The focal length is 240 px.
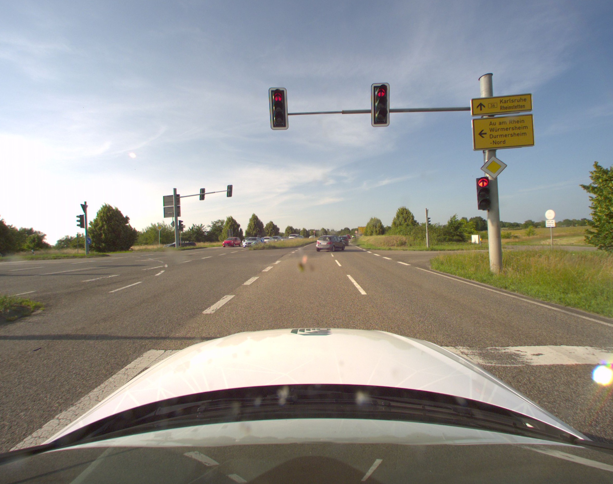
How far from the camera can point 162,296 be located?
6277 millimetres

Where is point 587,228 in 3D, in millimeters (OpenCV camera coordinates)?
(13890, -656, 11971)

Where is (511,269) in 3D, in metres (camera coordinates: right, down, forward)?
(7.34, 0.96, 8.71)

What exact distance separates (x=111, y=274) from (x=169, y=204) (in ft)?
71.9

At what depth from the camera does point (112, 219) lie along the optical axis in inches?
1503

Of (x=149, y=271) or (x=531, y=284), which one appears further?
(x=149, y=271)

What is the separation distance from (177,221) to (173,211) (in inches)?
55.8

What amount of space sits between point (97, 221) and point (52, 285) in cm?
3810

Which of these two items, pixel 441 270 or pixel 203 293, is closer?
pixel 203 293

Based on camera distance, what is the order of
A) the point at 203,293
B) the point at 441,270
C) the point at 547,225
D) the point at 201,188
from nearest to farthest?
1. the point at 203,293
2. the point at 441,270
3. the point at 547,225
4. the point at 201,188

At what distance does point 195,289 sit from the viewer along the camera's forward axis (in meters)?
7.08

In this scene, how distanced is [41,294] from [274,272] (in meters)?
6.95

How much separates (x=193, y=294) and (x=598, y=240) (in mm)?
18152

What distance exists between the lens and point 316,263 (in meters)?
13.6

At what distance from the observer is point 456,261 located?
1089cm

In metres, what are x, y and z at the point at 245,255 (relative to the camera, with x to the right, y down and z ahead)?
(-5.03, 1.07, 20.25)

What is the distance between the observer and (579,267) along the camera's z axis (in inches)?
311

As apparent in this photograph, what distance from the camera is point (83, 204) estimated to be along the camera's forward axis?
68.7 ft

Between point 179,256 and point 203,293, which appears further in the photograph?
point 179,256

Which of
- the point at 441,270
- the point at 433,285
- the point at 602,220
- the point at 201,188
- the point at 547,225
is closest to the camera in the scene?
the point at 433,285

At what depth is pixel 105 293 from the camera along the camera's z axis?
271 inches

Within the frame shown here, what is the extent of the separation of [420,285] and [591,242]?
1164 centimetres

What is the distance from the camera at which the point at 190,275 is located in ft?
32.4
